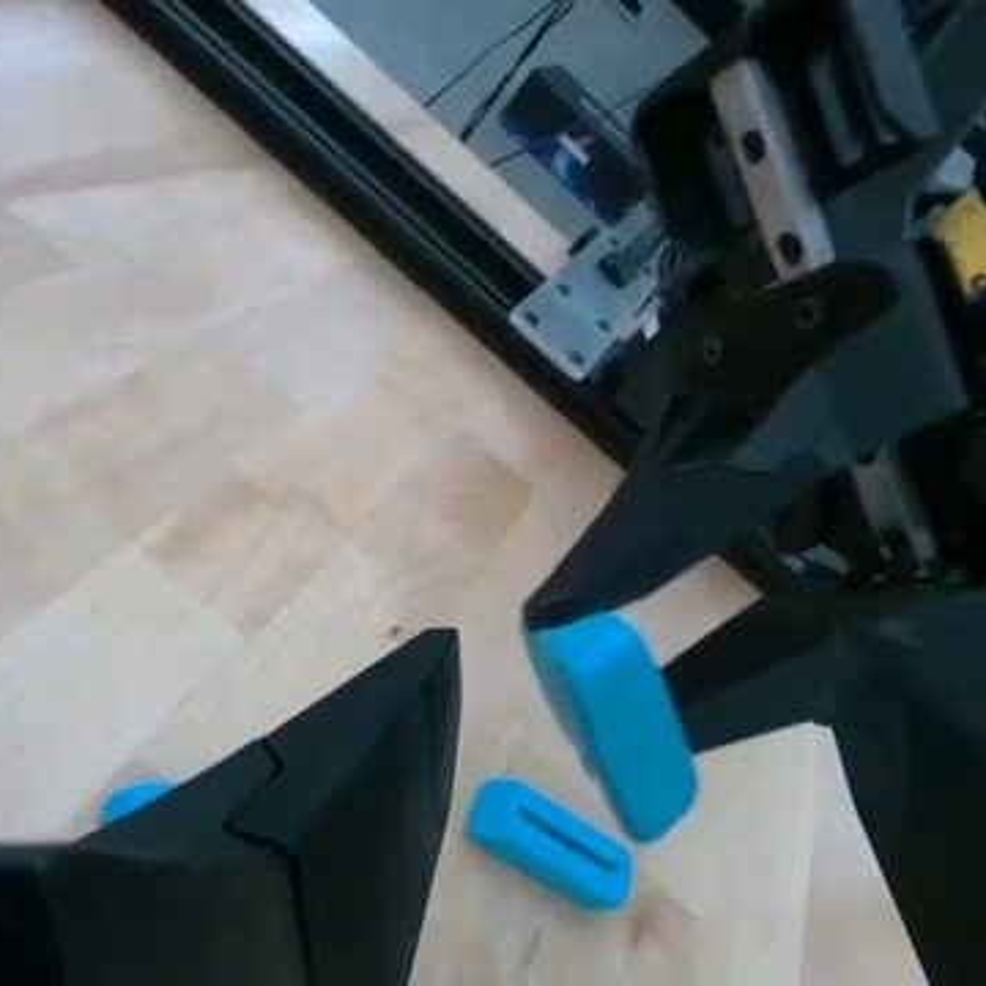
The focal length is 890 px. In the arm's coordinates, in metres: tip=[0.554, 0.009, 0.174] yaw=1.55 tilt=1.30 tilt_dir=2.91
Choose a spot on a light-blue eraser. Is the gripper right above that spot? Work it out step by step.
Light-blue eraser: pixel (524, 825)
Spot straight below the gripper: (640, 656)
Gap right in the image ≈ 0.086 m, after correcting for the viewing angle (in raw pixels, the point is left of the landing spot)
Gap up in the image ≈ 0.079 m, after correcting for the viewing angle (in raw pixels, the point is below the landing spot)
Image right, in the arm's axes = (cos(yaw), sin(yaw)) = (cos(1.55), sin(1.55)) = (0.021, 1.000)
Image up, in the arm's axes = (-sin(yaw), cos(yaw)) = (-1.000, 0.021)
Move = gap right × image right + gap up × image up = 0.086 × (0.021, 1.000) + 0.079 × (-1.000, 0.021) = (-0.077, 0.088) m
Target = tip + move = (0.554, 0.009) + (-0.077, 0.088) = (0.477, 0.097) m
Distance to move = √((-0.077)² + 0.088²) = 0.117 m
Lined up (within 0.02 m)? 0.117 ≥ 0.02, so no
